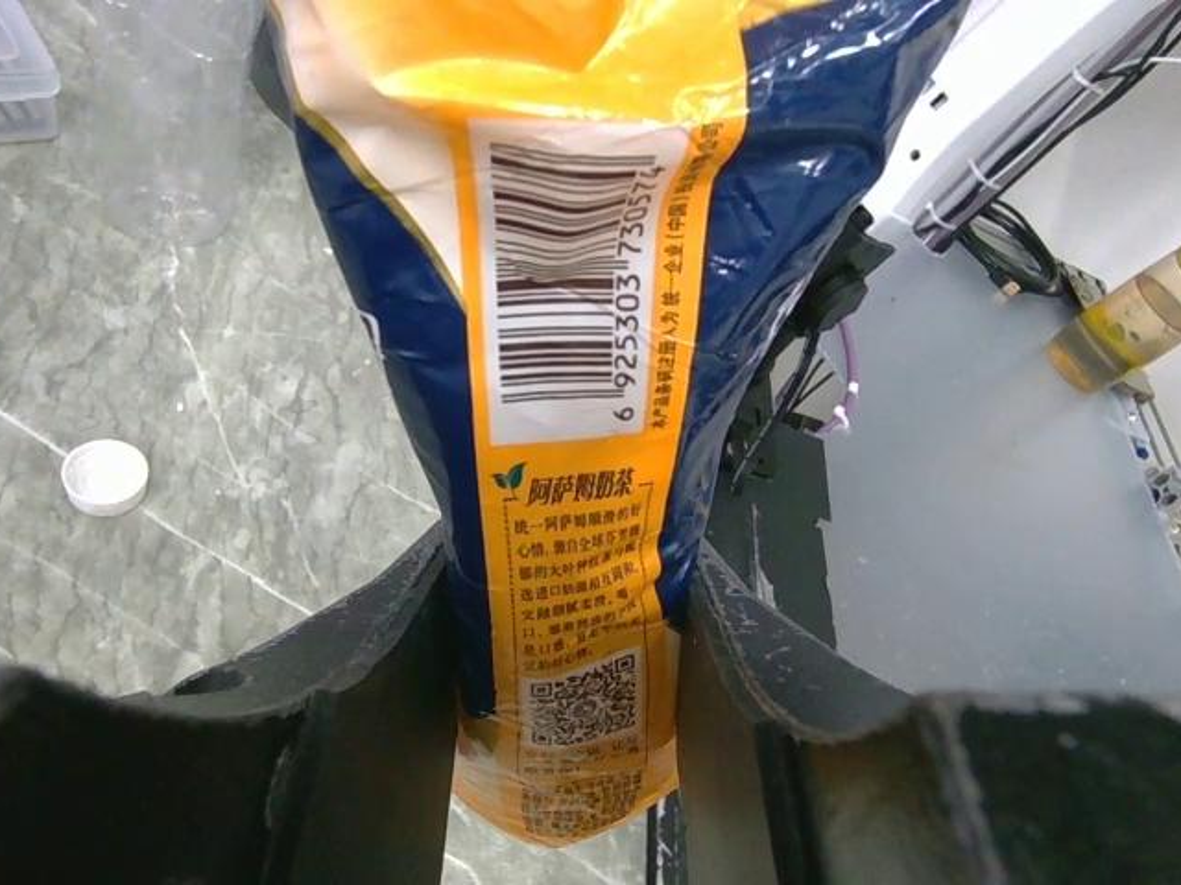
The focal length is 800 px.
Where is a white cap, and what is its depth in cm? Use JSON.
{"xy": [107, 465], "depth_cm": 33.4}
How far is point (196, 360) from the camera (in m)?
0.39
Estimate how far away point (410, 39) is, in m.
0.06
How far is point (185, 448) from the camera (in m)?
0.37
